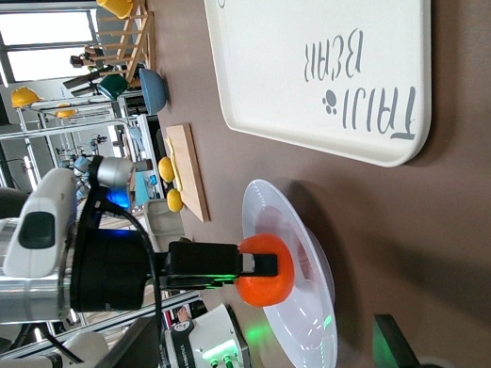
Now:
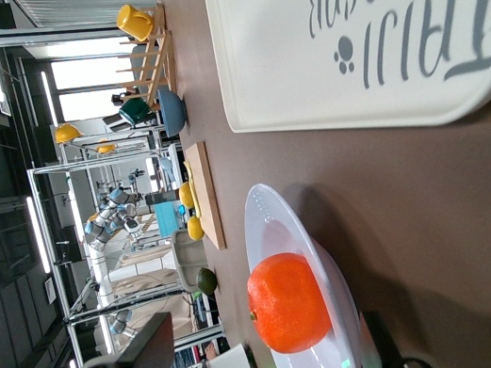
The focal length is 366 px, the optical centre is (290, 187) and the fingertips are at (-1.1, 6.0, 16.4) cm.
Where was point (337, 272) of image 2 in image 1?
[318, 245]
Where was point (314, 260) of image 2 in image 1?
[306, 239]
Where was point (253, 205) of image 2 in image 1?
[252, 194]
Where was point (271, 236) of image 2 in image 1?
[266, 217]
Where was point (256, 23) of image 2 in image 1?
[257, 50]
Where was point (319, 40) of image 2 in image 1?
[312, 85]
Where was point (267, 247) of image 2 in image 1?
[260, 224]
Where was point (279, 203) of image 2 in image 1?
[277, 195]
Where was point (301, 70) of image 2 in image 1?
[295, 99]
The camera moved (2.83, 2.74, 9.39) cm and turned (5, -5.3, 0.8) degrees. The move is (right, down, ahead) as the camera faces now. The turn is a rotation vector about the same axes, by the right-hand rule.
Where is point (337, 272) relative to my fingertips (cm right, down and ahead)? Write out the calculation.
Match in image 1: (318, 245)
Lens distortion: small
Corrected for the turn = (318, 245) rotated by (-5, 5.3, -0.8) degrees = (354, 279)
Shift in x = 354 - 337 = 17 px
Pixels from centre = 354 - 290 = 64 px
Depth = (focal length · move right - pixels from centre · move ahead) / shift = (366 · 2.83 - 64 · 9.39) / 17 = (1035.78 - 600.96) / 17 = 434.82 / 17 = 25.6 cm
Right of the camera = (x - centre x) · depth / focal length = (337 - 290) · 25.6 / 366 = 3.3 cm
Down from the camera = (y - centre y) · depth / focal length = (272 - 187) · 25.6 / 366 = 5.9 cm
Offset = (right, down, depth) - fingertips = (3.3, 5.9, 25.6) - (-1.1, 6.0, 16.4) = (4.4, -0.1, 9.2) cm
Would the fingertips close on that exact spot? no
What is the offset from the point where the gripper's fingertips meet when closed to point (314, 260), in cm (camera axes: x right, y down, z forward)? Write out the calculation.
Match in image 1: (306, 239)
Lens distortion: small
Corrected for the turn = (306, 239) rotated by (-5, 5.3, -0.8) degrees = (342, 272)
Shift in x = 342 - 314 = 28 px
Pixels from centre = 342 - 290 = 52 px
Depth = (focal length · move right - pixels from centre · move ahead) / shift = (366 · 2.83 - 52 · 9.39) / 28 = (1035.78 - 488.28) / 28 = 547.5 / 28 = 19.6 cm
Right of the camera = (x - centre x) · depth / focal length = (314 - 290) · 19.6 / 366 = 1.3 cm
Down from the camera = (y - centre y) · depth / focal length = (260 - 187) · 19.6 / 366 = 3.9 cm
Offset = (right, down, depth) - fingertips = (1.3, 3.9, 19.6) - (-1.1, 6.0, 16.4) = (2.4, -2.1, 3.2) cm
Would the fingertips close on that exact spot? no
